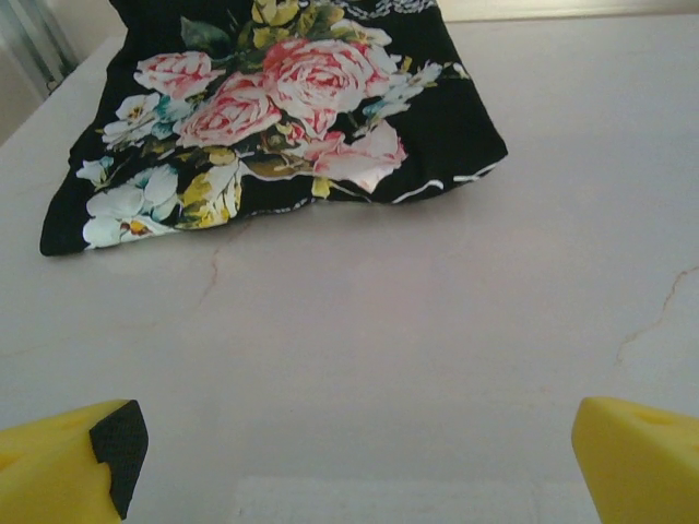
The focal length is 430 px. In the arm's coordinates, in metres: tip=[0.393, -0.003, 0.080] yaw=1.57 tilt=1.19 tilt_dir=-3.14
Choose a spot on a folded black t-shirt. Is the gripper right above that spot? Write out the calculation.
Folded black t-shirt: at (273, 109)
Spot straight below the gripper: (363, 500)
Offset right in the image ≈ -0.045 m
Offset up in the image ≈ 0.186 m
Image right, in the arm's axes = (cos(yaw), sin(yaw)) = (cos(1.57), sin(1.57)) = (0.001, 1.000)
Image up, in the arm's axes = (-sin(yaw), cos(yaw)) = (-1.000, 0.001)
Move = offset right * image right + offset up * image up = -0.045 * (0.001, 1.000) + 0.186 * (-1.000, 0.001) = (-0.186, -0.045) m
Target = tip + move = (0.393, -0.003) + (-0.186, -0.045) = (0.207, -0.048) m
Distance to move = sqrt((-0.186)^2 + (-0.045)^2) = 0.191 m
Lined up (within 0.02 m)? 0.191 >= 0.02, so no
